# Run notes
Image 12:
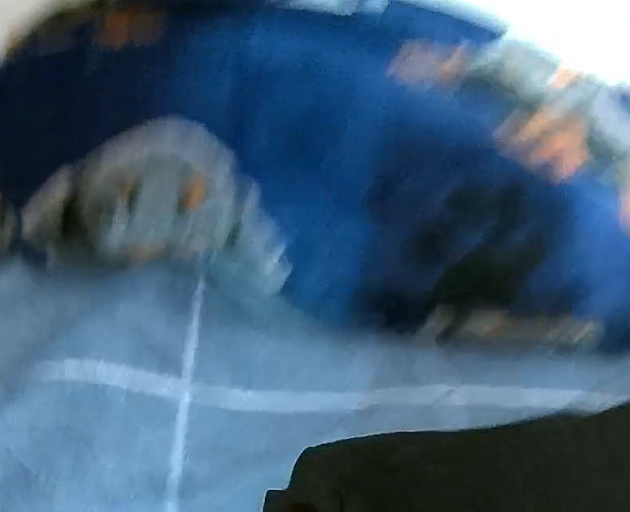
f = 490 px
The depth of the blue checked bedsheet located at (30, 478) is 14.6 centimeters.
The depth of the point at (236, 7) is 25.7 centimeters.
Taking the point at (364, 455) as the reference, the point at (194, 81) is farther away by 3.3 centimeters.
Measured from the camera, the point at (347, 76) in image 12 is 22.9 centimeters away.
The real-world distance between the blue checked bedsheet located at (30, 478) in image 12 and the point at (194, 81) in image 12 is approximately 18.7 centimeters.
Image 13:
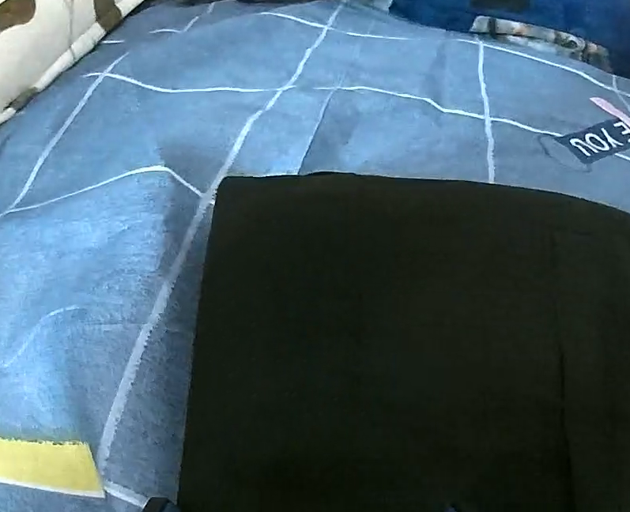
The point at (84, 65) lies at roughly 35.9 centimeters from the camera.
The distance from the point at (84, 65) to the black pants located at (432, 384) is 38.2 centimeters.
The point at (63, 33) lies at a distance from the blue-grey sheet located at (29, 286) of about 28.9 centimeters.
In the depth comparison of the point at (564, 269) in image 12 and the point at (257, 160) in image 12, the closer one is the point at (257, 160) in image 12.
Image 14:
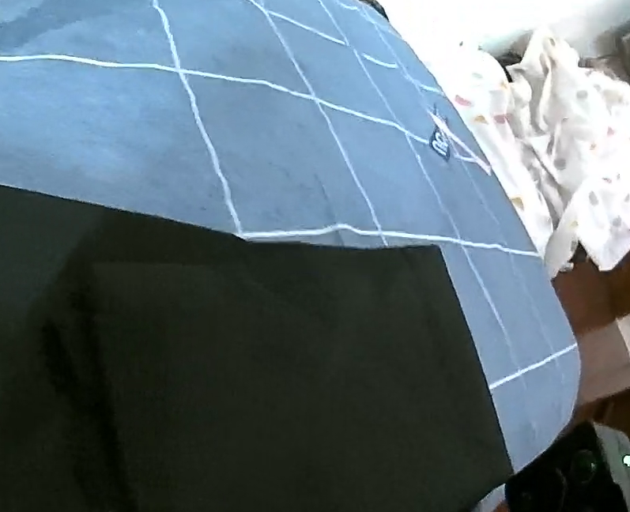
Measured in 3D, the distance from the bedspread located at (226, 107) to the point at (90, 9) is 11.4 centimeters.
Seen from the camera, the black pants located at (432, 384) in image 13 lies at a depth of 12.7 centimeters.
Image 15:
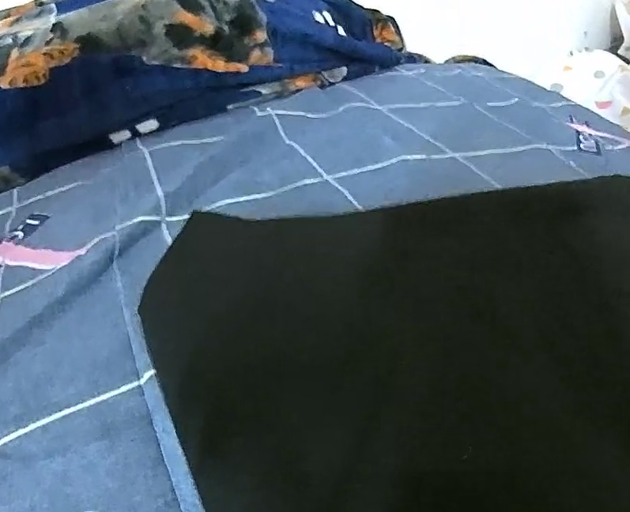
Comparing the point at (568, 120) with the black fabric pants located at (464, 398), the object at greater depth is the point at (568, 120).
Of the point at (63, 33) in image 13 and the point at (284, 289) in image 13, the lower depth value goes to the point at (284, 289) in image 13.
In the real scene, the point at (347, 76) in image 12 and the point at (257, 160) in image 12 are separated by 6.4 centimeters, point to point.
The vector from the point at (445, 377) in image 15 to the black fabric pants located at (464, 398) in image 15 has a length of 1.3 centimeters.
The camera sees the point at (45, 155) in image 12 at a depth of 22.2 centimeters.
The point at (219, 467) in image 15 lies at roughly 16.9 centimeters from the camera.
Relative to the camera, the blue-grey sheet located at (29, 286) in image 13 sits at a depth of 17.5 centimeters.
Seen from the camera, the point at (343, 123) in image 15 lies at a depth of 45.4 centimeters.
